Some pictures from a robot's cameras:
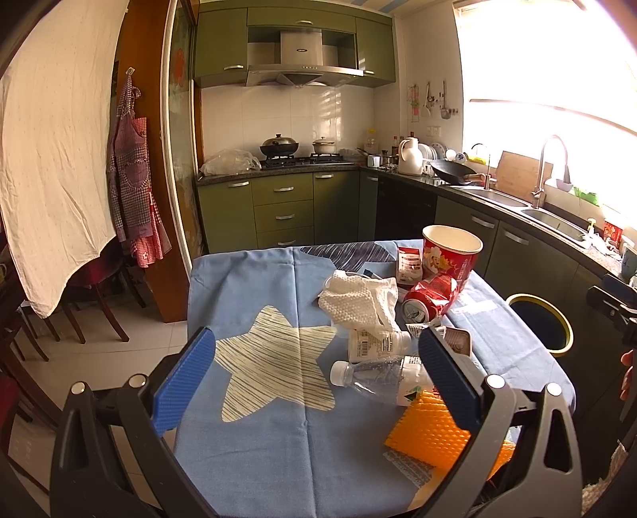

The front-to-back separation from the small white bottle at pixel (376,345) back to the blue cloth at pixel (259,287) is 19.0 cm.
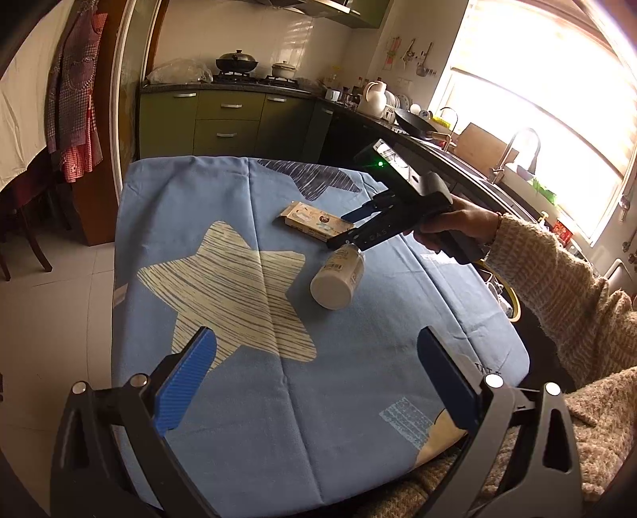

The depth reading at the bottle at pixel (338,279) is 24.3 cm.
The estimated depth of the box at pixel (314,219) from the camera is 37.5 cm.
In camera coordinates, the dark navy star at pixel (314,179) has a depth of 49.6 cm.
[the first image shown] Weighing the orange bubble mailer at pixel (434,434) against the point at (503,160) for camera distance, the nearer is the orange bubble mailer at pixel (434,434).
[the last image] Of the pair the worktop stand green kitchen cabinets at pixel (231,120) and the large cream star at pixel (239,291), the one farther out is the worktop stand green kitchen cabinets.
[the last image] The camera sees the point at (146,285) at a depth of 22.4 cm.
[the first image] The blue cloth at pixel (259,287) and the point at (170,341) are 114.4 cm apart.
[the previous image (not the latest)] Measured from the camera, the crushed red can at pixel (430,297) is 35.2 cm away.
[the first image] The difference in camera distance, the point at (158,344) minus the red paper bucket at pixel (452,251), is 80.3 cm.
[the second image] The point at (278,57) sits 157.8 cm from the camera.
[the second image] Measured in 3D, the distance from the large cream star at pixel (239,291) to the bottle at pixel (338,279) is 10.9 cm.
